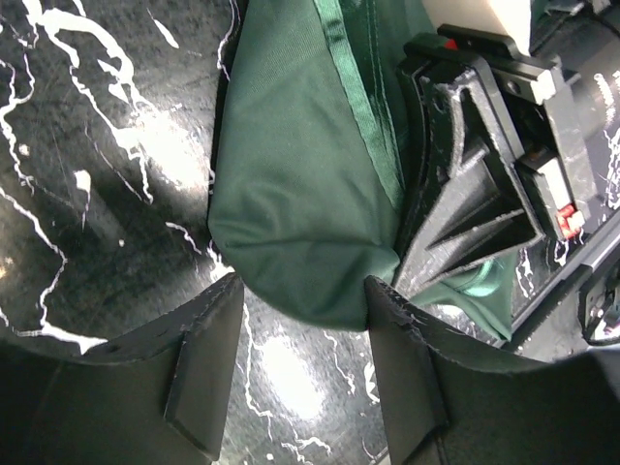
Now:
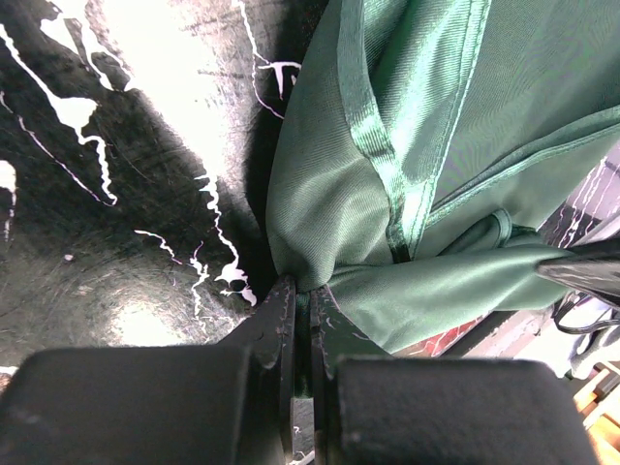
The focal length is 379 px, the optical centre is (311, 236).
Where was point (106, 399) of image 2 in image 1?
on the gripper
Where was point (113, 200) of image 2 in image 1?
[150, 199]
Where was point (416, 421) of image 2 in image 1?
on the gripper
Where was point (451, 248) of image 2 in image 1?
hidden
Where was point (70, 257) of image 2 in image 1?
[122, 243]
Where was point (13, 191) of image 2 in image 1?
[88, 191]
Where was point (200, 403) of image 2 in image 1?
on the gripper
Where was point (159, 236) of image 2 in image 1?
[183, 229]
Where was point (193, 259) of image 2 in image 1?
[209, 249]
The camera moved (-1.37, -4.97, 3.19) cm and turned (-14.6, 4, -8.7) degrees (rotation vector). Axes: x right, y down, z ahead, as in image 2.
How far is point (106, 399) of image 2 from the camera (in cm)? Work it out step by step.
Match in image 1: it moves with the camera, so can't triangulate
Estimated depth ~ 3.1 cm
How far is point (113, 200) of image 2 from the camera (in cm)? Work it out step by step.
Match in image 1: (150, 199)
Lens distortion: small
Without the rotation = (150, 199) rotated by (14.6, -4, 8.7) degrees = (121, 64)
Disparity in y = 64 - 200 = -136 px
Pixels from centre = 64 - 236 = -172 px
Depth = (focal length * move down - pixels from centre * move ahead) / disparity = (379 * (-4.97) - (-172) * 3.19) / (-136) = (-1883.63 - (-548.68)) / (-136) = -1334.95 / (-136) = 9.8 cm
